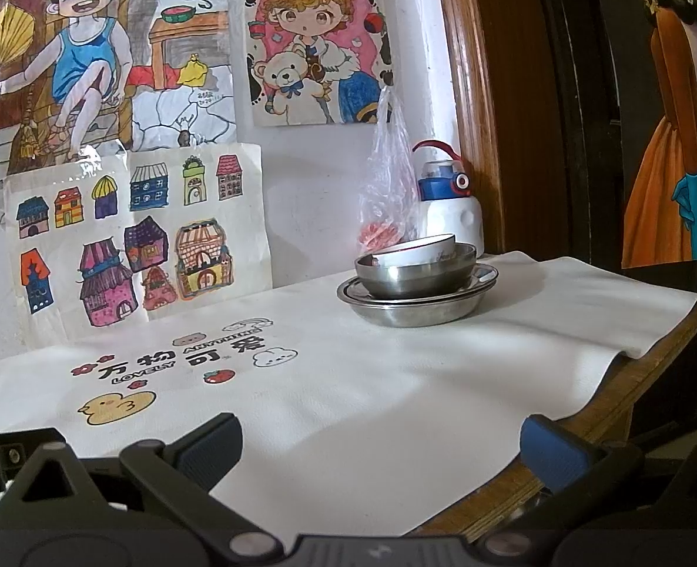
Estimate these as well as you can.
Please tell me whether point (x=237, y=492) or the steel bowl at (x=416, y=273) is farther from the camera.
The steel bowl at (x=416, y=273).
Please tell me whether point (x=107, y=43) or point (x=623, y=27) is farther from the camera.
Point (x=623, y=27).
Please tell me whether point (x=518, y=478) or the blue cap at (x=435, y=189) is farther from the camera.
The blue cap at (x=435, y=189).
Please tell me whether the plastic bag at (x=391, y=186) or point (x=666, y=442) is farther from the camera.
Point (x=666, y=442).
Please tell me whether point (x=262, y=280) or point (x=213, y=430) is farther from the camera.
Point (x=262, y=280).
